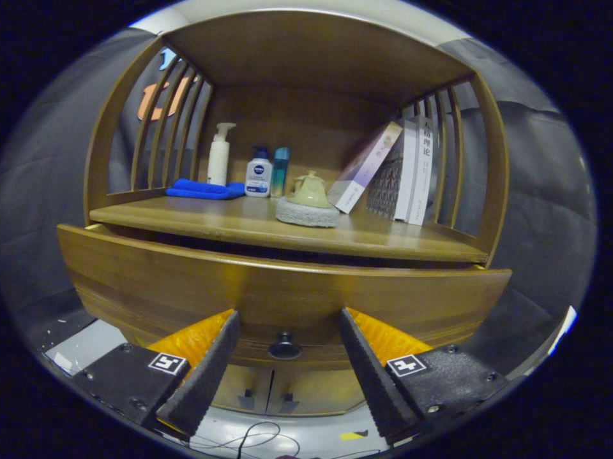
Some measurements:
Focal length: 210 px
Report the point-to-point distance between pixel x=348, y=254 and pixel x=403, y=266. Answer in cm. 6.2 centimeters
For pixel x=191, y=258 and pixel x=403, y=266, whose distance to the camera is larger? Pixel x=403, y=266
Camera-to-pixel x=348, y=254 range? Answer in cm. 17.7 centimeters
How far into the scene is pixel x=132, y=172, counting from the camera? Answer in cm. 22.6 centimeters
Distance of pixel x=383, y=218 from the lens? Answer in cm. 37.8 centimeters
